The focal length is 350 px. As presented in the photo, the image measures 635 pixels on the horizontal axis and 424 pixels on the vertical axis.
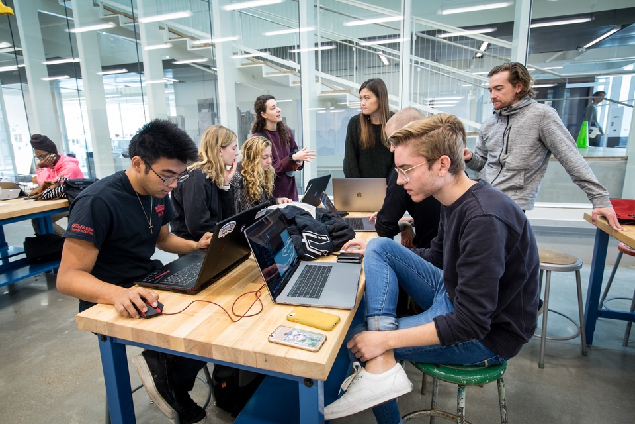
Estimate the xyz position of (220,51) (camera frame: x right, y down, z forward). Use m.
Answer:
(-1.24, -2.05, 4.50)

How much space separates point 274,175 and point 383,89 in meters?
1.00

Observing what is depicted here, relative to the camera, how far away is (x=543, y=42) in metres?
3.68

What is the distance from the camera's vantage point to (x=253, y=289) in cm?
122

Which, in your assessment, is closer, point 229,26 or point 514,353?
point 514,353

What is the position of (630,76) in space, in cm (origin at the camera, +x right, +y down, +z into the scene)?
(313, -135, 350)

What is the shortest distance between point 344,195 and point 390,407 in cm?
146

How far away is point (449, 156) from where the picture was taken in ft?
3.63

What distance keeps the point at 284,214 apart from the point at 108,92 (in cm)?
422

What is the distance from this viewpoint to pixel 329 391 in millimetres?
1466

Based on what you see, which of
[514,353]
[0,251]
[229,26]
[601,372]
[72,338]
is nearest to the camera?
[514,353]

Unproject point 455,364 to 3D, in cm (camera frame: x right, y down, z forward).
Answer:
(44, 49, 112)

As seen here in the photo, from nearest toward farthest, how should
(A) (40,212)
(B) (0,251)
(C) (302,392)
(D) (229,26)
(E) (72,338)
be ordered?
1. (C) (302,392)
2. (E) (72,338)
3. (A) (40,212)
4. (B) (0,251)
5. (D) (229,26)

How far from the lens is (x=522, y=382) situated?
1862 mm

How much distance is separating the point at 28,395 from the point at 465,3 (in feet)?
16.4

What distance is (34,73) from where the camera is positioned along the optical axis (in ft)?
16.1

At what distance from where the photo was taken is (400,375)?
3.44 ft

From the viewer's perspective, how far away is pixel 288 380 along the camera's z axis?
1.38m

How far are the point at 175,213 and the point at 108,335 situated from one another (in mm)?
1117

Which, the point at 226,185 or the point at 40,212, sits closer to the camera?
the point at 226,185

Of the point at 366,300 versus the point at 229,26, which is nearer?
the point at 366,300

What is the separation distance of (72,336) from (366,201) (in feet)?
7.26

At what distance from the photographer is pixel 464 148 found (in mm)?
1158
